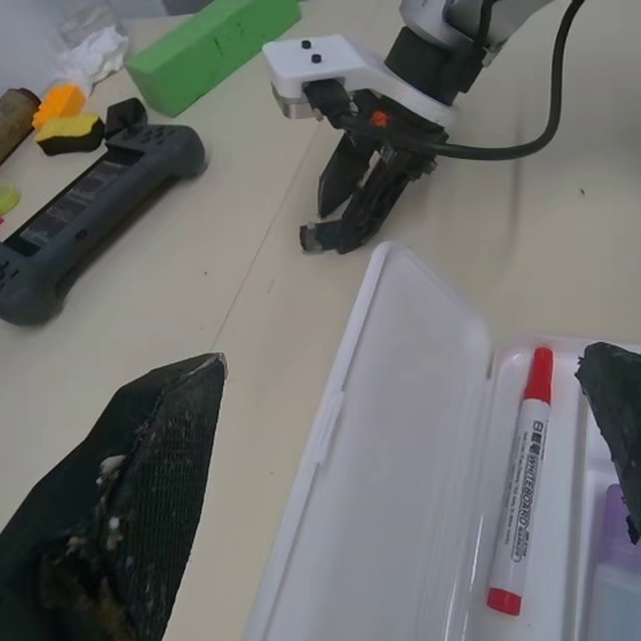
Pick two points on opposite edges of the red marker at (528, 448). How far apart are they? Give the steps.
Real size ≈ 12.9 cm
Edge pixels: (502, 610), (546, 347)
Size in pixels = √((546 − 502)² + (610 − 347)²) = 267 px
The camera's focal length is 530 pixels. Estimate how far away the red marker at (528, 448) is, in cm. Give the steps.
Distance from the camera = focal length × real size / size in pixels = 530 × 12.9 / 267 = 25.6 cm
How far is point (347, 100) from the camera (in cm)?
27.8
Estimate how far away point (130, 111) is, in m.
0.52
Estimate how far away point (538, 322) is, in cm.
29.5
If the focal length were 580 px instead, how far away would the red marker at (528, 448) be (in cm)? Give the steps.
Distance from the camera = focal length × real size / size in pixels = 580 × 12.9 / 267 = 28.0 cm
